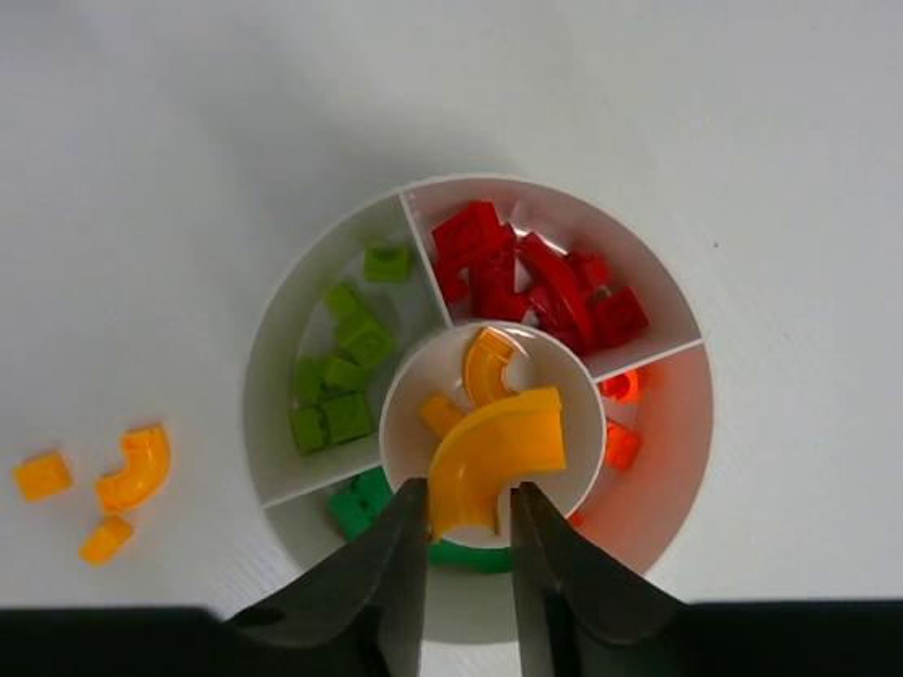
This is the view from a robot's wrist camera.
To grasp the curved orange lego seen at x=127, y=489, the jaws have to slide left.
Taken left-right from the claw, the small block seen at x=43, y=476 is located 182mm to the left.
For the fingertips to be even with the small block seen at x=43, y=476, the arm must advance 72mm.
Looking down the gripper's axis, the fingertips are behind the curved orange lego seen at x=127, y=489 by 71mm.
